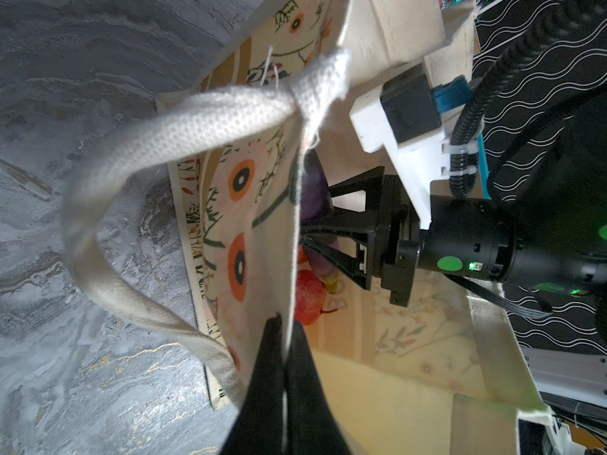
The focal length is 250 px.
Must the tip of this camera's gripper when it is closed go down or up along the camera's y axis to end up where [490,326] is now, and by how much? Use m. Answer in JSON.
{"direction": "down", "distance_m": 0.030}

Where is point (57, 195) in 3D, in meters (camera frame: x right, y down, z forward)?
(-0.242, -0.029, 0.235)

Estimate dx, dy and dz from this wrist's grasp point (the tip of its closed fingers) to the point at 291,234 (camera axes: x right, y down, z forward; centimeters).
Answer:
(0.2, -4.4, -1.6)

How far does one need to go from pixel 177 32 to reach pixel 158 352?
37.4 centimetres

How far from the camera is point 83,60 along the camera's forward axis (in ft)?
0.828

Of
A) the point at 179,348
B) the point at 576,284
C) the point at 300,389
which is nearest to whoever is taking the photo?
the point at 300,389

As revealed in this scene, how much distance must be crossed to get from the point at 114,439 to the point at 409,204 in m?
0.344

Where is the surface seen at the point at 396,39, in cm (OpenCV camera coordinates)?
(5.4, -10.3, 14.6)

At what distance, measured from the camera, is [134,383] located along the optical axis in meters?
0.265

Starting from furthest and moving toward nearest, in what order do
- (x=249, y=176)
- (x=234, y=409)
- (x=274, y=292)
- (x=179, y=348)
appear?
(x=234, y=409), (x=179, y=348), (x=249, y=176), (x=274, y=292)

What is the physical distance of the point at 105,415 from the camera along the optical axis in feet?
0.816

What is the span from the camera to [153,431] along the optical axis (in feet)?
0.898

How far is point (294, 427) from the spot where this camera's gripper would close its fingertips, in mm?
36

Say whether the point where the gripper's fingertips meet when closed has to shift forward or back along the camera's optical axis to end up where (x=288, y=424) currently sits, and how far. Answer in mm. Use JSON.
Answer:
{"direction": "back", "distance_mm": 32}

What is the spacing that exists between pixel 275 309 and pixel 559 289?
189 mm

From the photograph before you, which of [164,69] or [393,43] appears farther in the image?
[164,69]

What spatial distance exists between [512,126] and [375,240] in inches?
26.72

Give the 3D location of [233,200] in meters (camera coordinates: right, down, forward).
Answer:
(-0.041, -0.015, 0.145)

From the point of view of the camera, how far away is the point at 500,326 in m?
0.220

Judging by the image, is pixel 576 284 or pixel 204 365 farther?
pixel 204 365

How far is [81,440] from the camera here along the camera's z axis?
0.237 m

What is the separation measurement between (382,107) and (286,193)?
3.36 inches

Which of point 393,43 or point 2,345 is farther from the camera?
point 2,345

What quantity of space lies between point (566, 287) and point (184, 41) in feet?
1.468

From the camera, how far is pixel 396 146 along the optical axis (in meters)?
0.142

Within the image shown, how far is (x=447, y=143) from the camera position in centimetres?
13.6

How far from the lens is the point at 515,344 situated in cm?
21.0
